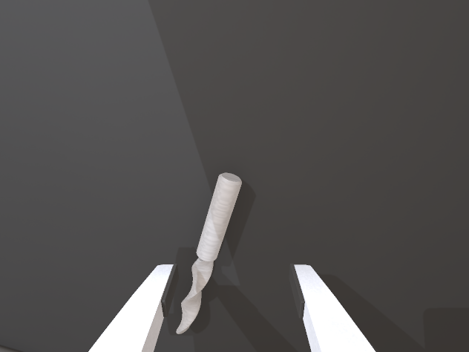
lateral correction for the drill bit at column 210, row 243: Left by 0.4 in.
point column 76, row 226 offset left or right of the gripper: Left by 3.4 in.
point column 293, row 54 L-R distance from jaws: Right by 0.9 in.
wrist cam up-down from the gripper's centerline to the drill bit at column 210, row 243: Up by 0.3 in.
distance from camera to the drill bit at column 210, row 243: 4.9 in.
end effector centering move for point column 458, row 300: Right by 4.9 in, down by 1.3 in.
